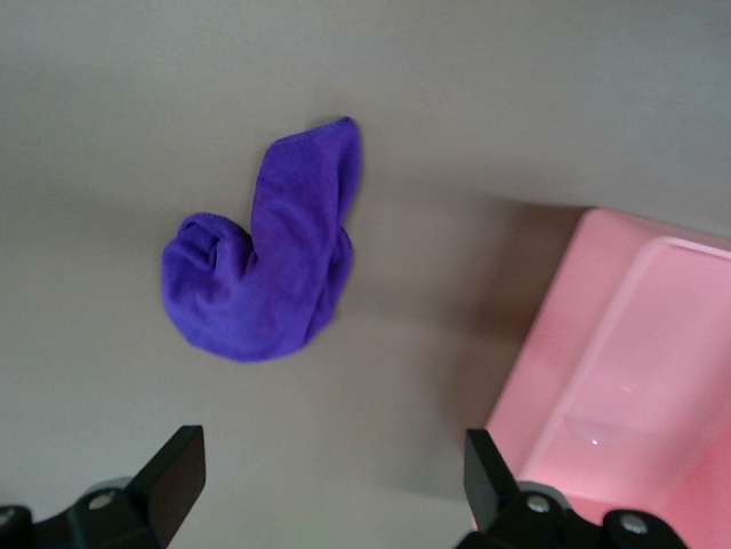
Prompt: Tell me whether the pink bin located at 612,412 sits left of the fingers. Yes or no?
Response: No

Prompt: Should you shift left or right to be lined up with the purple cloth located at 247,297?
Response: Left

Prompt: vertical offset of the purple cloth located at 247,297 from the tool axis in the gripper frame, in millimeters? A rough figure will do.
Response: 22 mm up

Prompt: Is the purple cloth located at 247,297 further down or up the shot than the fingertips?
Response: Up

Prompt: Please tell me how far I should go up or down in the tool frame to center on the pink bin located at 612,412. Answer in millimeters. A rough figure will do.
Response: 105 mm down

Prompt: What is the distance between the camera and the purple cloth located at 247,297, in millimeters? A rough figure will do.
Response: 342 mm

